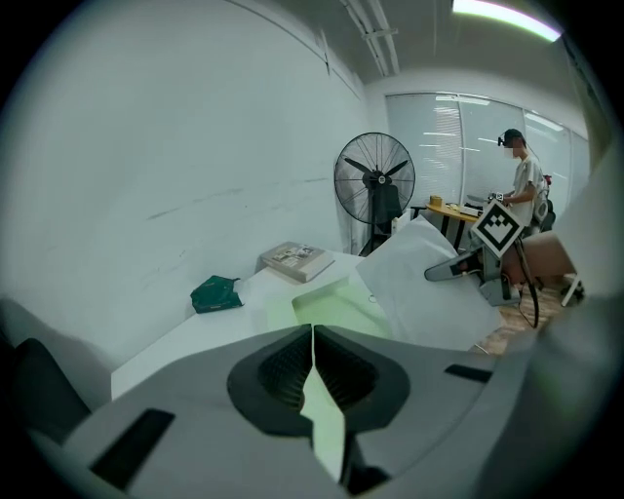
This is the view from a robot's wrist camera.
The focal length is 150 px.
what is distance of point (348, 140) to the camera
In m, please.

1.228

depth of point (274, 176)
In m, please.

0.626

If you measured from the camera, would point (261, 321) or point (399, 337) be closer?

point (399, 337)

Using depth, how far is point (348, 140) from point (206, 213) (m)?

1.444

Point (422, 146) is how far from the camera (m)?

1.614

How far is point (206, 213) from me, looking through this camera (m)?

0.418

